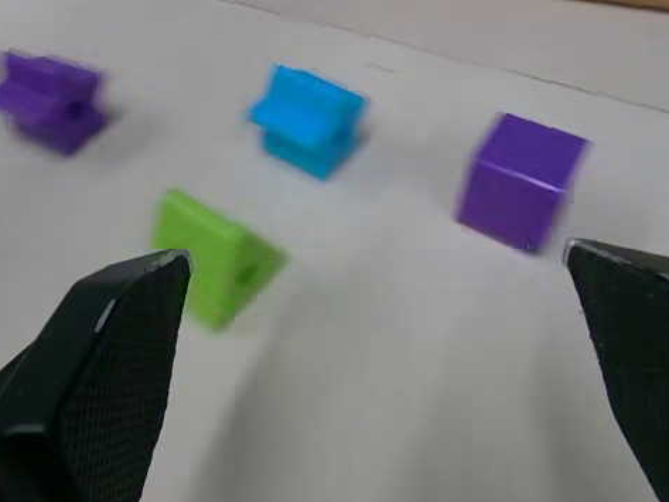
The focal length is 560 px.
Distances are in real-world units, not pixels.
range the point at x=277, y=200 to the point at x=395, y=474 - 10 cm
range the point at x=218, y=434 to the point at x=150, y=393 - 6 cm
range the point at x=7, y=67 to the point at x=303, y=194 - 12 cm
nearer of the point at x=395, y=474 and the point at x=277, y=200 - The point at x=395, y=474
viewer distance to the point at x=174, y=231 - 15 cm
distance from camera to the point at x=303, y=194 - 20 cm
camera range to the point at x=7, y=67 - 20 cm
the point at x=218, y=434/the point at x=150, y=393 farther from lens - The point at x=218, y=434
